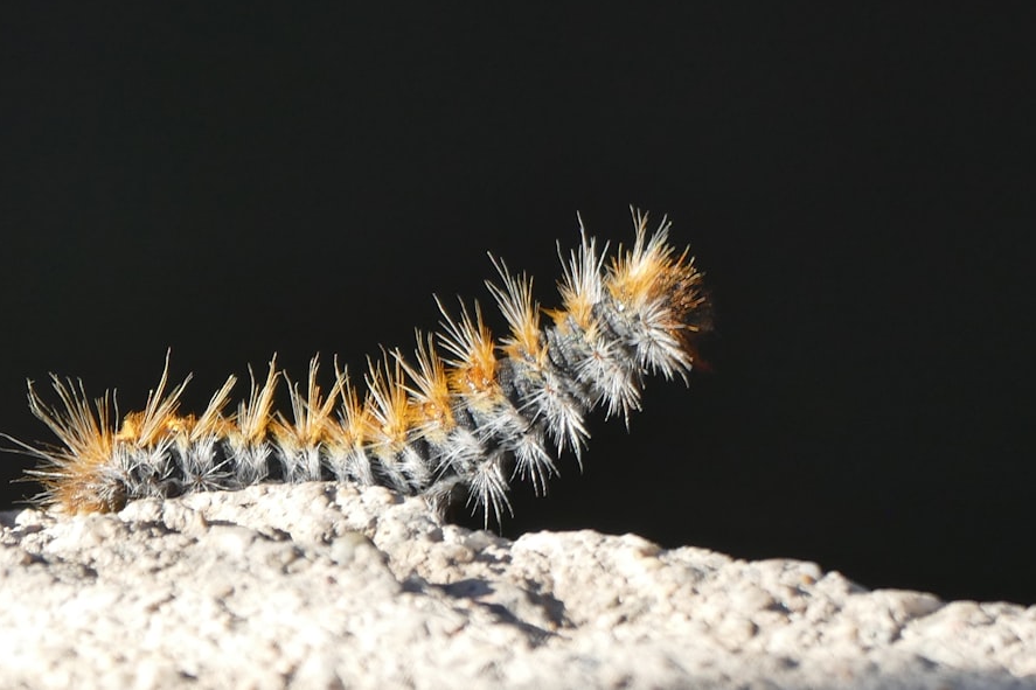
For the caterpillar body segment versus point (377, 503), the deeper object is the caterpillar body segment.
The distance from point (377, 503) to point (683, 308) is 2 centimetres.
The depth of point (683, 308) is 8 centimetres.
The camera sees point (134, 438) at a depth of 8 centimetres.
